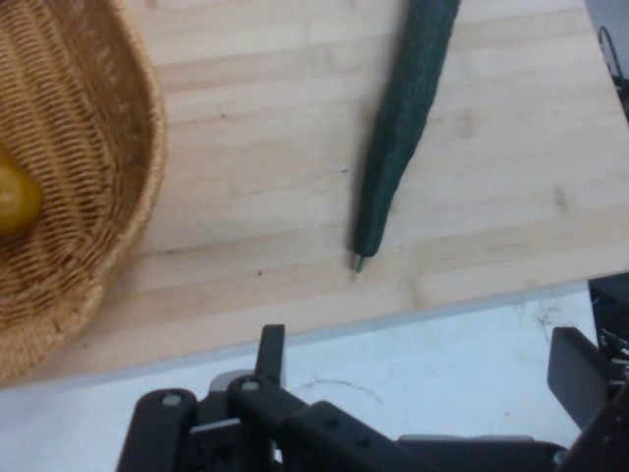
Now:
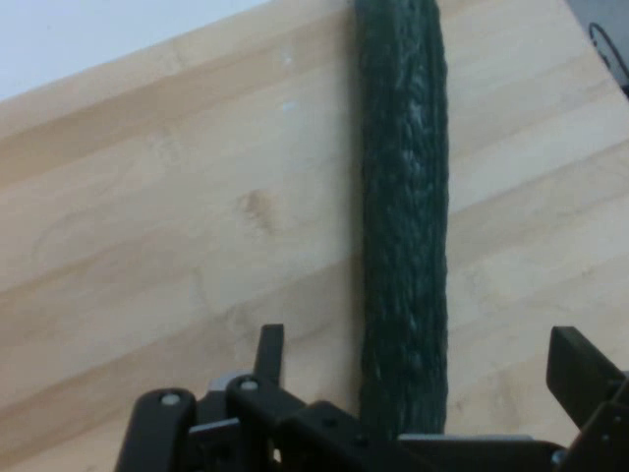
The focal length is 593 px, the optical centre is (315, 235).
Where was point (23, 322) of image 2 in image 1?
[197, 13]
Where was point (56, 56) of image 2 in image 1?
out of view
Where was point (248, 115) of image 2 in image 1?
out of view
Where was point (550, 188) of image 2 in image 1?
[518, 15]
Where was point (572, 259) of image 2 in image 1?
[521, 55]
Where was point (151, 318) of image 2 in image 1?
[270, 29]
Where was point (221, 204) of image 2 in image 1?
out of view
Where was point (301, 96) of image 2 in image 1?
out of view
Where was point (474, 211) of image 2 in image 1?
[470, 17]
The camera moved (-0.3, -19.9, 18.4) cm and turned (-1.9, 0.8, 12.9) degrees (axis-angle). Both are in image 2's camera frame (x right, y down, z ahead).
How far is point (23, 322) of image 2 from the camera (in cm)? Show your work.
Same point in image 1: (197, 13)
Lens distortion: small
Without the rotation = (197, 13) rotated by (1.9, -0.8, -12.9) degrees = (137, 23)
Shift in y = 23 - 322 = -299 px
Pixels from centre = 23 - 235 = -212 px
Depth = (focal length · move down - pixels from centre · move ahead) / shift = (593 · (-19.9) - (-212) · 18.4) / (-299) = (-11800.7 - (-3900.8)) / (-299) = -7899.9 / (-299) = 26.4 cm
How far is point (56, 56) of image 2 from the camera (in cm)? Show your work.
Same point in image 1: out of view, so can't triangulate
Estimated depth ≈ 29.9 cm
